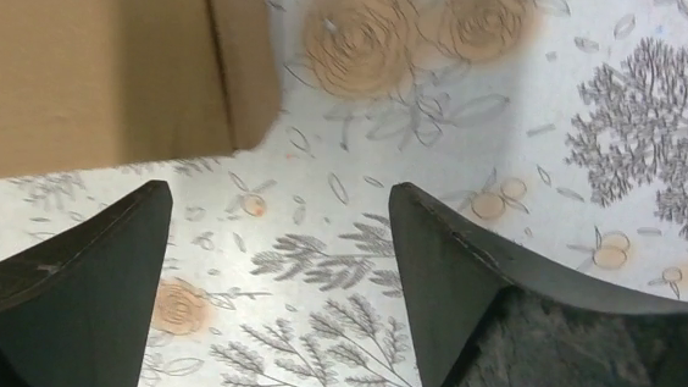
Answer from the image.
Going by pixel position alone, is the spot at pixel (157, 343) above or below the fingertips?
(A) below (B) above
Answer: A
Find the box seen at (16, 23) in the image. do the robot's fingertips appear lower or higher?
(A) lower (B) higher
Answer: A
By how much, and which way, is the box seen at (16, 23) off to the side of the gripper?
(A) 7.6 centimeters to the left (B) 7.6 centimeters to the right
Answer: A
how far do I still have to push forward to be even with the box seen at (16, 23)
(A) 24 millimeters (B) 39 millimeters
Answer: B
